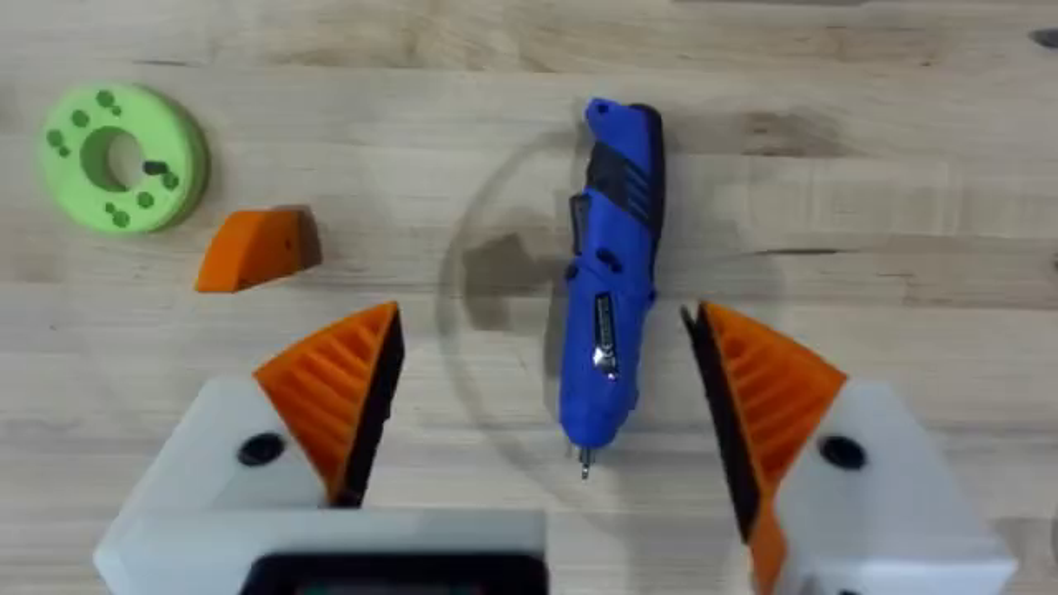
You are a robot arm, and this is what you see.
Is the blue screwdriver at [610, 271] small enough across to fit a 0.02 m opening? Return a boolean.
false
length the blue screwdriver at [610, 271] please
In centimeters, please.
approximately 19.8 cm
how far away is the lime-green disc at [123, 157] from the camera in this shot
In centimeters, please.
approximately 37.1 cm
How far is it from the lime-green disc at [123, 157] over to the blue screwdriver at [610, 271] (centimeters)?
approximately 30.5 cm
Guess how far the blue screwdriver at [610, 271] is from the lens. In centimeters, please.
approximately 34.2 cm
